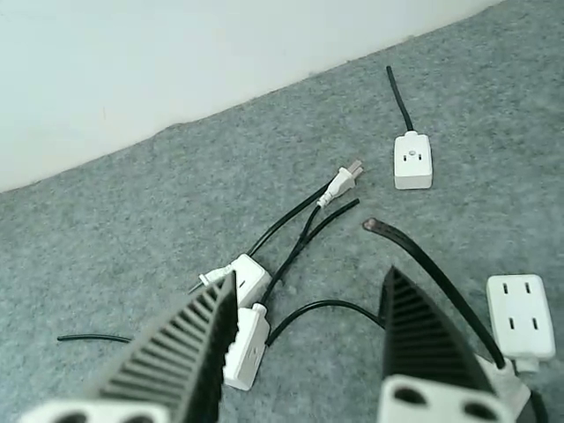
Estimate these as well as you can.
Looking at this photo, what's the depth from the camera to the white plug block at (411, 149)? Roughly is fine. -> About 14 inches
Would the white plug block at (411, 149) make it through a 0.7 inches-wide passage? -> Nope
